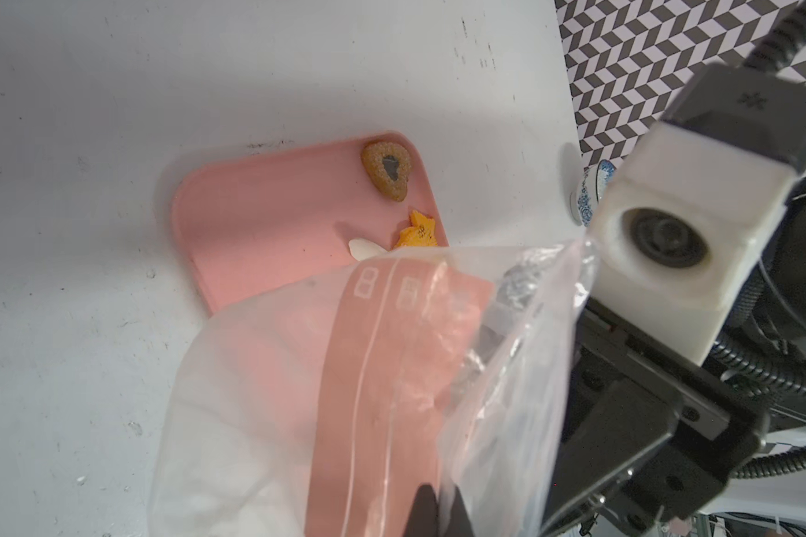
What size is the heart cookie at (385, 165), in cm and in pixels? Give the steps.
Physical size ≈ 4.8 cm
Opposite edges: (380, 192), (390, 141)
Size in pixels = sqrt((390 - 380)^2 + (192 - 141)^2) = 52 px
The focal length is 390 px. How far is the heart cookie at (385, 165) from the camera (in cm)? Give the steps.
Distance from the camera = focal length * physical size / size in pixels = 390 * 4.8 / 52 = 36.0 cm
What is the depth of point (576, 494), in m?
0.112
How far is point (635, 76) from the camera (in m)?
0.686
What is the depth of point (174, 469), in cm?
22.1
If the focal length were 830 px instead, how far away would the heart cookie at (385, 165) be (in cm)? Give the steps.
Distance from the camera = focal length * physical size / size in pixels = 830 * 4.8 / 52 = 76.6 cm
